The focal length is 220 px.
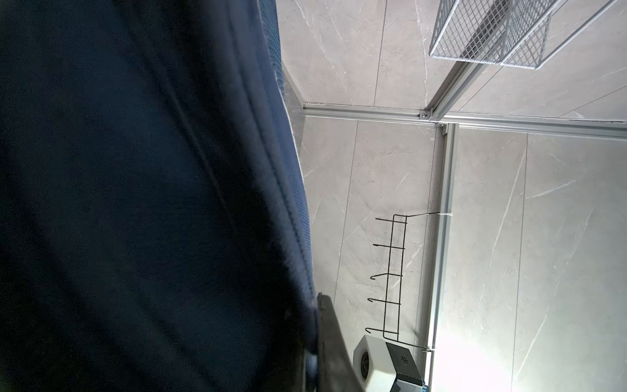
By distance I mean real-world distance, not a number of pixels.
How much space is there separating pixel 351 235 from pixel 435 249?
0.833 ft

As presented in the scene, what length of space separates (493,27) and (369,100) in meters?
0.391

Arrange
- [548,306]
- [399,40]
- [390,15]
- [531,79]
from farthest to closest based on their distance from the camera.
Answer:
[548,306] > [531,79] > [399,40] > [390,15]

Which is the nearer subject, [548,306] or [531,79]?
[531,79]

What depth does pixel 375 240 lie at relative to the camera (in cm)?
71.3

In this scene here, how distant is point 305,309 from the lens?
76 millimetres

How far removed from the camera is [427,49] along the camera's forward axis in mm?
448

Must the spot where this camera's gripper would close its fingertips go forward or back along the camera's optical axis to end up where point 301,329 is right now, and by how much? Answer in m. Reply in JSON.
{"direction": "back", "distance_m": 0.020}

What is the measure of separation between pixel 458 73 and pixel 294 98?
1.353 ft

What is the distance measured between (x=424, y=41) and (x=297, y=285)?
1.680 feet

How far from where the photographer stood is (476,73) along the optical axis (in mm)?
443

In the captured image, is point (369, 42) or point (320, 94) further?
point (320, 94)

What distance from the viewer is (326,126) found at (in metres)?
0.784

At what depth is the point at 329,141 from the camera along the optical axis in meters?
0.777

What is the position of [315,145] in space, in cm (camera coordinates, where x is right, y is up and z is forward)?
(1.0, 14.0, 78.6)

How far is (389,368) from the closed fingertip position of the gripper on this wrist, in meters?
0.119

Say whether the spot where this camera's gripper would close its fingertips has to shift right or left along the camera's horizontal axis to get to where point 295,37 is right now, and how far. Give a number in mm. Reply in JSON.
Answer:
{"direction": "left", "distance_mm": 36}

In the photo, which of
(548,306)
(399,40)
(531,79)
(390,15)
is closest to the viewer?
(390,15)

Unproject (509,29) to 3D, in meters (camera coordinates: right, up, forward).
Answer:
(0.247, 0.184, 0.274)

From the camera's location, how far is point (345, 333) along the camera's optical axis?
0.700m

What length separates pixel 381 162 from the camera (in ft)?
2.411

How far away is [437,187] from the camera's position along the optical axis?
692 mm

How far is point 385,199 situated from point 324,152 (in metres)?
0.256

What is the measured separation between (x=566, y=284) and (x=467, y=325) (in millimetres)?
277

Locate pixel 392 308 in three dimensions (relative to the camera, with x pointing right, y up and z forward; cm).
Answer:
(24.8, -35.2, 67.9)

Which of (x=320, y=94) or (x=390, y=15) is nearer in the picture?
(x=390, y=15)

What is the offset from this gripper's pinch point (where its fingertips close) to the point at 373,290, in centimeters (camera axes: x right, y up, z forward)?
(19.4, -25.7, 60.3)
